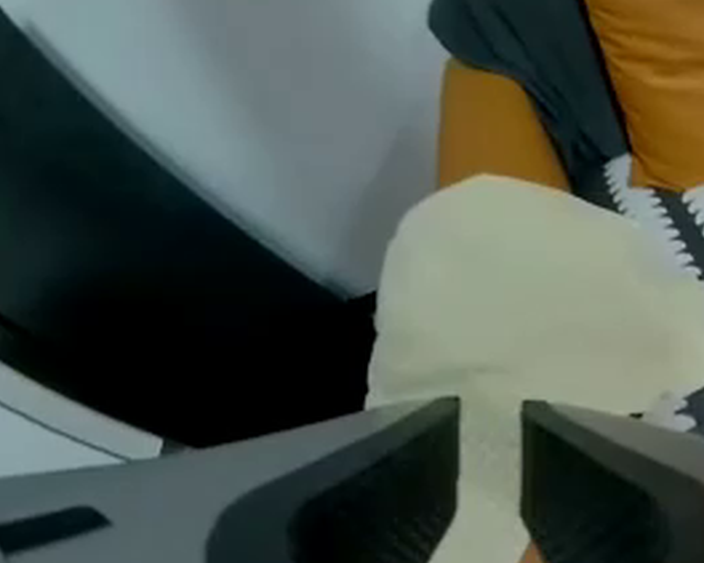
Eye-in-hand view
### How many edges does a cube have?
A cube has twelve edges.

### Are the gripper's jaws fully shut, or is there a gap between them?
The gripper is open, with a visible gap between its two jaws.

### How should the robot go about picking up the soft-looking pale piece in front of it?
Pinch a fold or an edge of it gently between the jaws and lift slowly so it doesn't slip.

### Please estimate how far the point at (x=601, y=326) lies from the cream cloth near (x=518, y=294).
approx. 4.8cm

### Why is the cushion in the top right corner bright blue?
It's actually orange, not blue.

